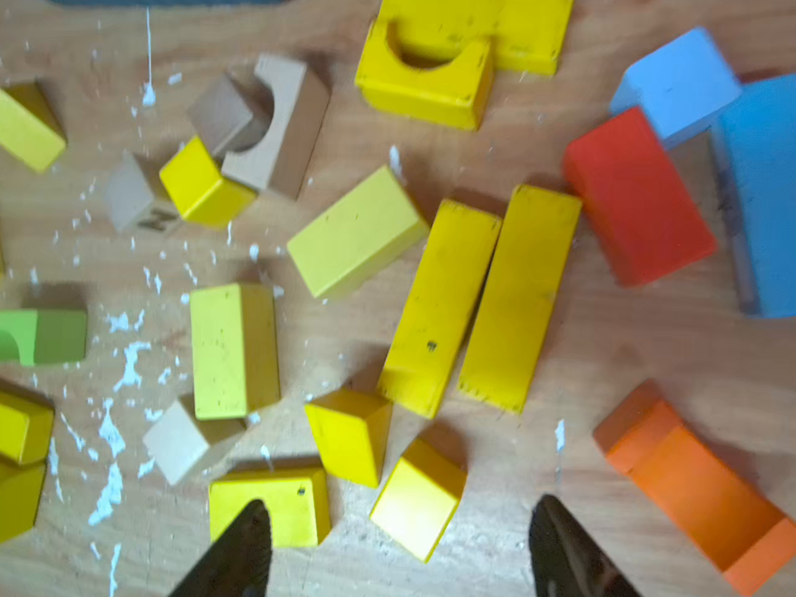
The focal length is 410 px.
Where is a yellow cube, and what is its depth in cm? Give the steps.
Position in the image: (418, 498)
Edges: (388, 479), (452, 517)
Size in the image = √((452 - 388)² + (517 - 479)²) = 74 px
Actual size ≈ 3.0 cm
Distance from the camera = focal length · actual size / size in the image = 410 · 3.0 / 74 = 16.6 cm
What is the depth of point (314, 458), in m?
0.217
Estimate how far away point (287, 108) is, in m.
0.201
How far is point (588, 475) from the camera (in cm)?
18.3
